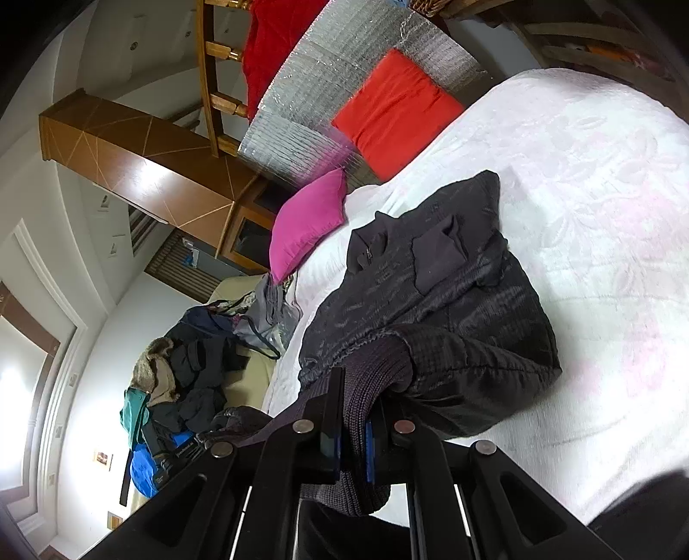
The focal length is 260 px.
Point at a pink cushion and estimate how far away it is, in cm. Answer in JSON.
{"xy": [312, 213], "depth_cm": 79.2}
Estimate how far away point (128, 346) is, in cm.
282.2
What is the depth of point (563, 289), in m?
0.197
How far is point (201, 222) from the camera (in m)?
1.140
